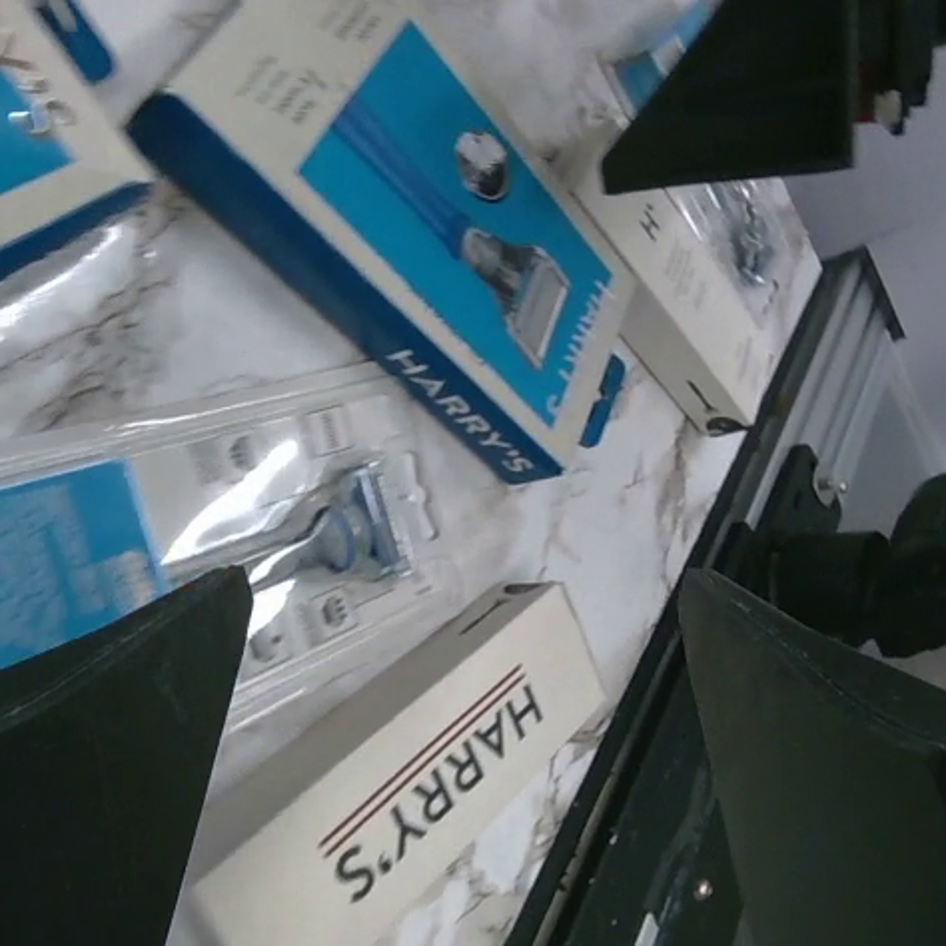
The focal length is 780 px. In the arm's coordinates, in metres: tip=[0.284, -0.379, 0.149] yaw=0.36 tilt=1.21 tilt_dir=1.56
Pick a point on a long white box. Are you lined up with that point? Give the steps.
Long white box: pixel (324, 843)
Where the gripper would land if lowered vertically: (186, 605)
Gap right in the picture ≈ 0.033 m
Gap up in the picture ≈ -0.070 m
Picture right, in the arm's axes = (cos(yaw), sin(yaw)) = (cos(0.36), sin(0.36)) = (0.936, 0.352)
Picture up, in the arm's axes = (-sin(yaw), cos(yaw)) = (-0.352, 0.936)
Move = gap right × picture right + gap up × picture up = 0.033 × (0.936, 0.352) + (-0.070) × (-0.352, 0.936) = (0.056, -0.054) m
New position = tip + move = (0.284, -0.379) + (0.056, -0.054) = (0.340, -0.433) m
Length of the move = √(0.056² + (-0.054)²) = 0.078 m
Lined up (within 0.02 m)? 0.078 ≥ 0.02, so no
